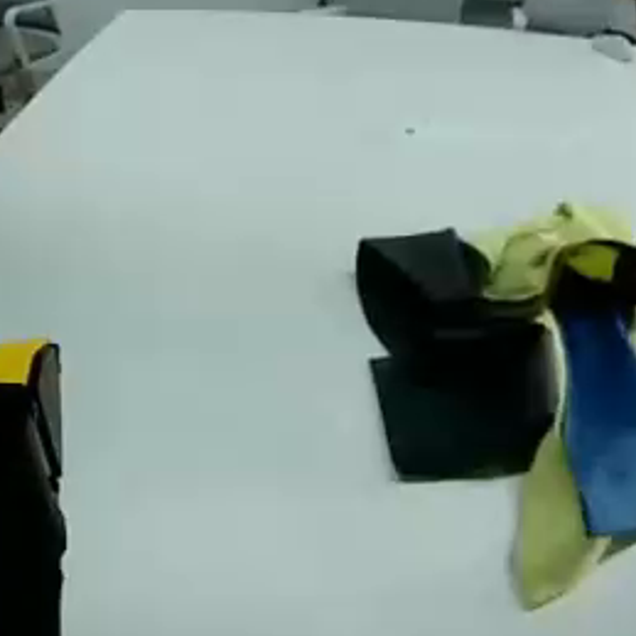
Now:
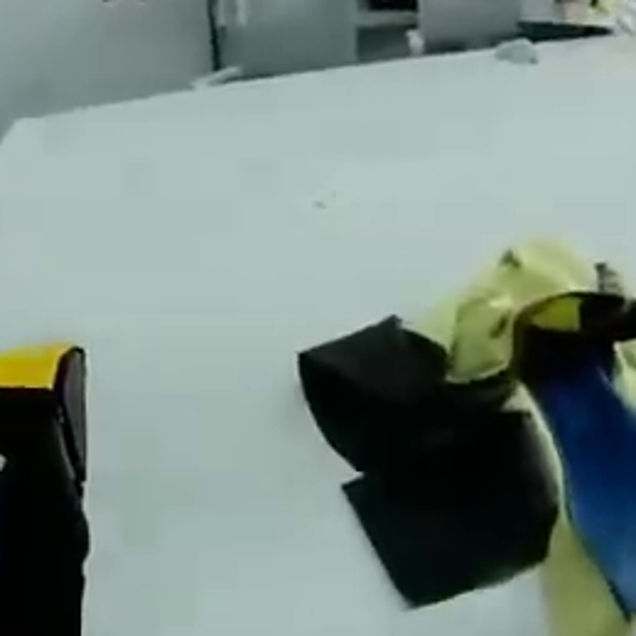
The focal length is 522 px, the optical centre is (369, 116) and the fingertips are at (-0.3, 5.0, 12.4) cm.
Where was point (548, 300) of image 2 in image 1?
[590, 244]
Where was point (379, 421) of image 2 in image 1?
[417, 311]
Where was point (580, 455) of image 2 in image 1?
[585, 385]
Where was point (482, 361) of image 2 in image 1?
[518, 285]
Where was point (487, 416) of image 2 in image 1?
[513, 323]
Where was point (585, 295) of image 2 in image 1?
[624, 248]
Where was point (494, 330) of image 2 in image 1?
[536, 261]
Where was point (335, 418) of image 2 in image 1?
[379, 301]
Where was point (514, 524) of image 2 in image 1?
[510, 425]
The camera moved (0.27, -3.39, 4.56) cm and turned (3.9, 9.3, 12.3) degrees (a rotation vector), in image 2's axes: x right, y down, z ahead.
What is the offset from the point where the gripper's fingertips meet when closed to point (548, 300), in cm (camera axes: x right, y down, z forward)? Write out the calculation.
Match in image 1: (590, 244)
Lens distortion: too large to triangulate
Estimated depth ≈ 30.7 cm
Right of the camera ≈ 11.6 cm
Down from the camera ≈ 11.9 cm
From the fingertips = (right, down, depth) - fingertips = (11.6, 11.9, 30.7) - (-0.3, 5.0, 12.4) = (11.9, 6.9, 18.3) cm
Between the fingers? no
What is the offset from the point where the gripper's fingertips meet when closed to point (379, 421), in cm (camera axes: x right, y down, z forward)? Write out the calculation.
Match in image 1: (417, 311)
Lens distortion: too large to triangulate
Estimated depth ≈ 26.1 cm
Right of the camera ≈ 0.6 cm
Down from the camera ≈ 17.4 cm
From the fingertips = (right, down, depth) - fingertips = (0.6, 17.4, 26.1) - (-0.3, 5.0, 12.4) = (0.9, 12.4, 13.7) cm
Between the fingers? no
